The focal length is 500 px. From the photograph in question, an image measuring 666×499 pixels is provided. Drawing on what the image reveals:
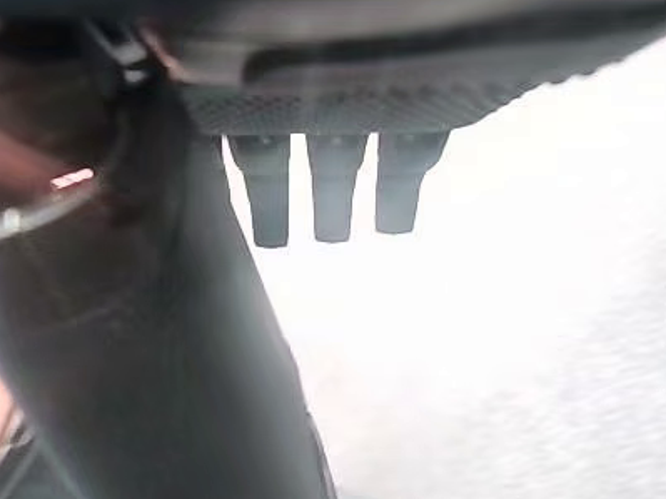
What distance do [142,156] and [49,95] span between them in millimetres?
10

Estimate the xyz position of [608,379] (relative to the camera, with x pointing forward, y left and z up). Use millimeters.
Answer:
(532, -278, -133)

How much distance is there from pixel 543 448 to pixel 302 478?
543 millimetres

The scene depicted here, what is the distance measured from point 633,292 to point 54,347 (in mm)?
628

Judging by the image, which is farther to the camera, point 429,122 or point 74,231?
point 429,122

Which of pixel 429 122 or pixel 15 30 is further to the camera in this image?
pixel 429 122

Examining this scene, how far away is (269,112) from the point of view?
63 mm

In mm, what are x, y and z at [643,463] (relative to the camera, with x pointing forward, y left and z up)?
(462, -274, -190)

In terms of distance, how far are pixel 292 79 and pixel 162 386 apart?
0.128ft

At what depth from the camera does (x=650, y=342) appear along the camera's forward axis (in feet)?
1.727

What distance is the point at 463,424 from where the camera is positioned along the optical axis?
628 millimetres

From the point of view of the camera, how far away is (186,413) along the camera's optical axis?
0.060m

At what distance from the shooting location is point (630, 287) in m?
0.579

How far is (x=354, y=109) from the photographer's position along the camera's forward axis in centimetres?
6.5

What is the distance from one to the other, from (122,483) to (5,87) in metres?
0.049

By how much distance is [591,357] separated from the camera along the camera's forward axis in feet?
1.840

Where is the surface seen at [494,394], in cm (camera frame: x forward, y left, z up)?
(62.1, -19.5, -17.7)

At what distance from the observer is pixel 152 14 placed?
0.156 feet

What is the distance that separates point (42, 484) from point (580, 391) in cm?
76.9

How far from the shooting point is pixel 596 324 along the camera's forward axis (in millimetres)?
580
